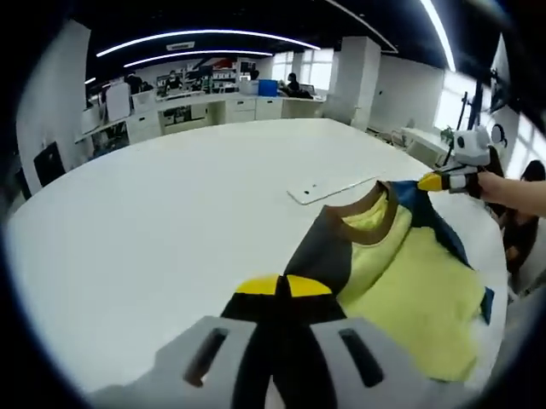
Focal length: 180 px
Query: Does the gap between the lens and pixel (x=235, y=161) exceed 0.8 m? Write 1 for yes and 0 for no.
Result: 0
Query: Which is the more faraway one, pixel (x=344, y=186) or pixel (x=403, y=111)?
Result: pixel (x=403, y=111)
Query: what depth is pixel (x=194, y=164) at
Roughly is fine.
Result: 0.41 m
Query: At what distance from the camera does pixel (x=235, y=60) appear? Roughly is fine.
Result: 4.95 m
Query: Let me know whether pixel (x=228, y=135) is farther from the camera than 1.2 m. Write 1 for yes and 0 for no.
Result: 0
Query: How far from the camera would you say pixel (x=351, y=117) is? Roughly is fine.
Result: 2.51 m
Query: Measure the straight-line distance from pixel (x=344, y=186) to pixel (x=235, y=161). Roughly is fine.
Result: 0.27 m
